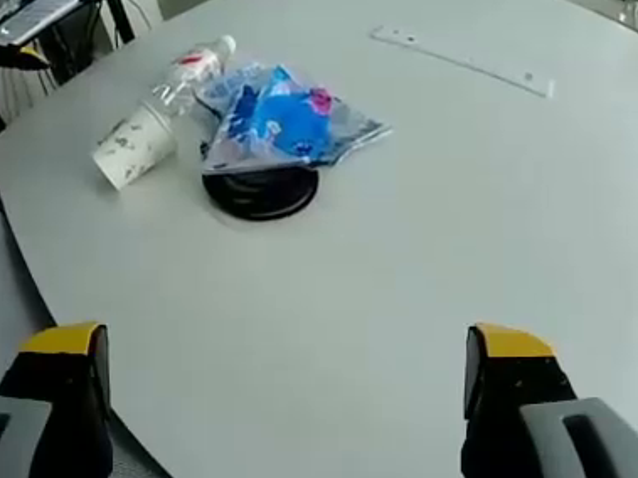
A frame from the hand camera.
**Where along the depth axis is the disc at pixel (261, 192), counting from the camera in centimetres?**
Around 31.6cm

**Where along the depth axis is the cup at pixel (128, 143), counting from the camera in centimetres?**
Around 30.6cm

**Where along the depth axis is the surface at (51, 103), counting from the camera in centimetres?**
Around 46.8cm

**Where along the depth axis is the surface at (303, 207), counting from the camera in centimetres?**
Around 31.5cm

